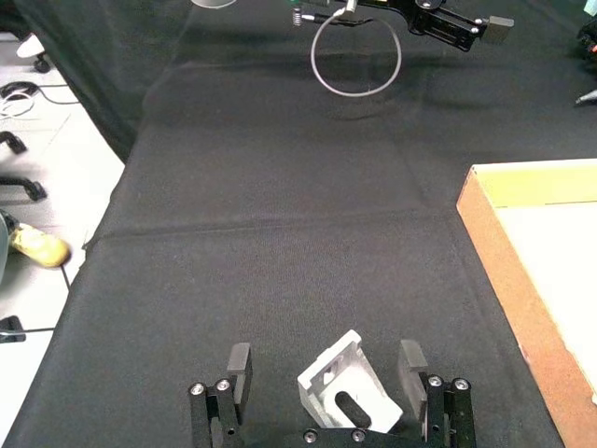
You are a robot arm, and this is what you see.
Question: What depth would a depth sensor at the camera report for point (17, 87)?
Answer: 1.859 m

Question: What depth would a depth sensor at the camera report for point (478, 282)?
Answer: 0.239 m

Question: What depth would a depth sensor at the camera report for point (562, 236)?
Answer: 0.261 m

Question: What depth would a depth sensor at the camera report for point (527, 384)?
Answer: 0.197 m

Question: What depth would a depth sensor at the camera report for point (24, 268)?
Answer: 1.127 m

